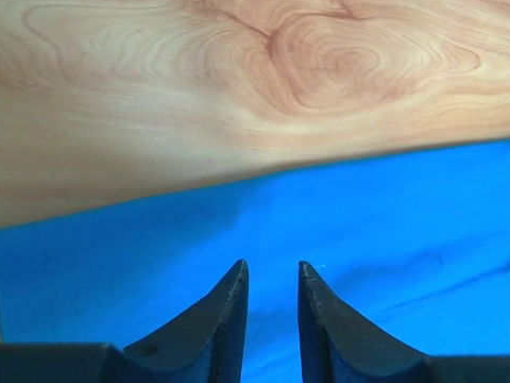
What distance along the pointing axis separates the jaws from the blue cloth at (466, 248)? Measure in centimeters. Roughly is fine. Just the number.
Answer: 10
Tell me the sideways distance I'd have to cover to line up with the blue cloth. Measure in centimeters. Roughly is fine. Just the number. Use signs: + is right.
Answer: +14
